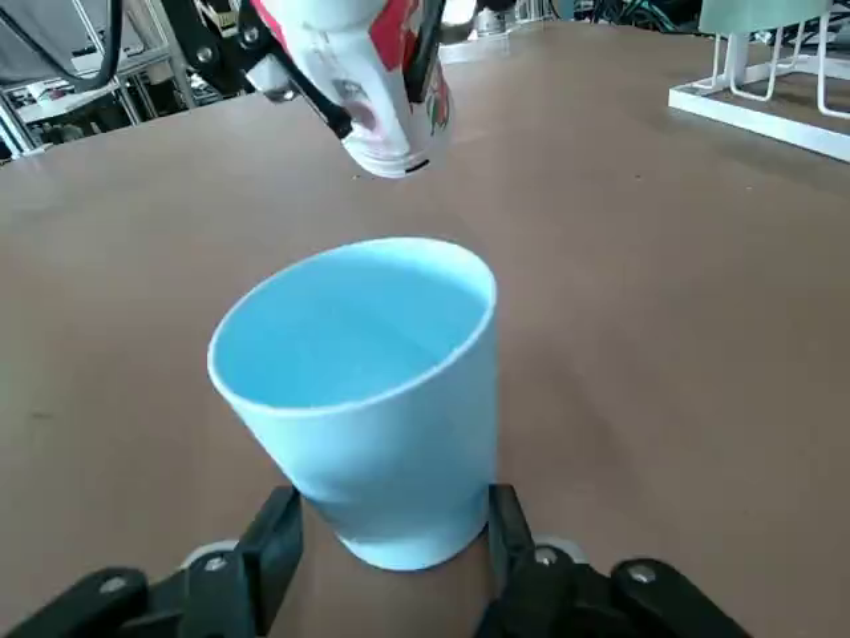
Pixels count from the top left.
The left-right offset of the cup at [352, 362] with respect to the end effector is 0.017 m left.
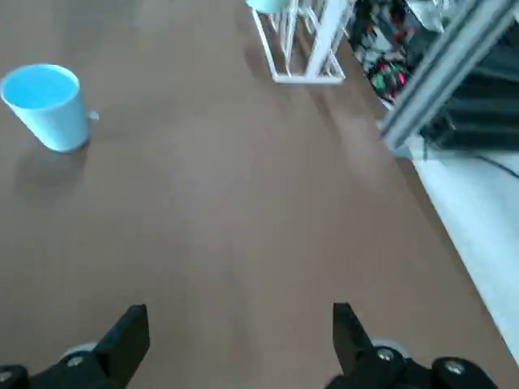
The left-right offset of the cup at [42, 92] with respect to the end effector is 0.260 m left.
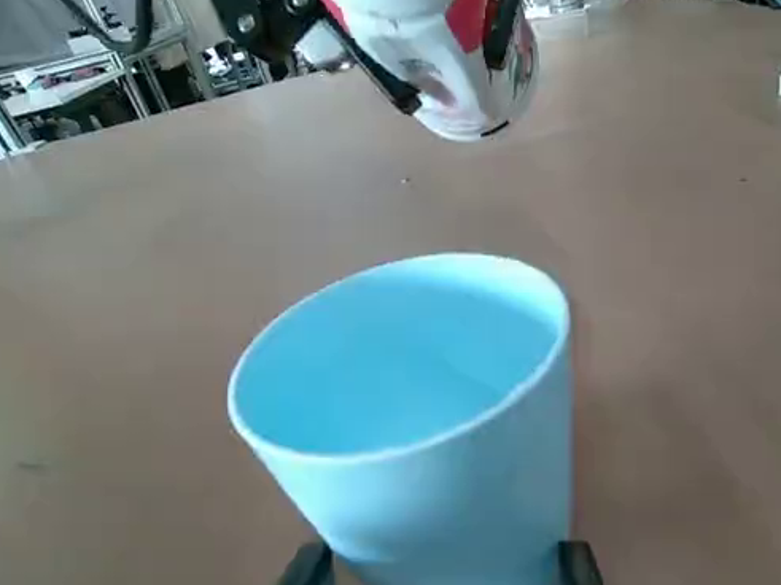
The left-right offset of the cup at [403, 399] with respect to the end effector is 0.015 m left.
